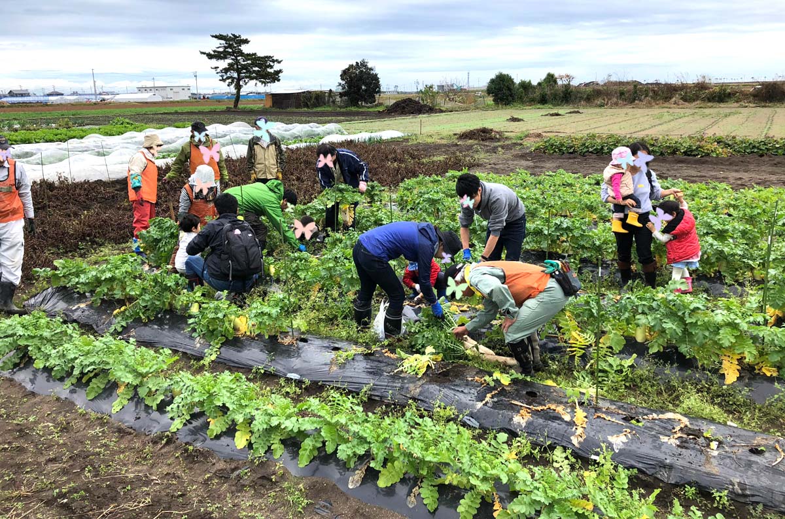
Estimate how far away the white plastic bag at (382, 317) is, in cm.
465.6
